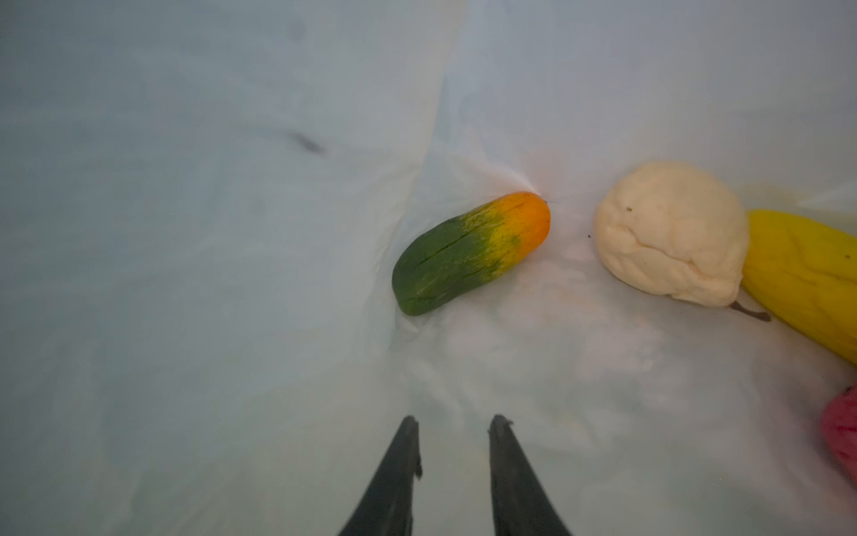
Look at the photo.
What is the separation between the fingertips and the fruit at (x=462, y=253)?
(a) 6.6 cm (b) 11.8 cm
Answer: (b)
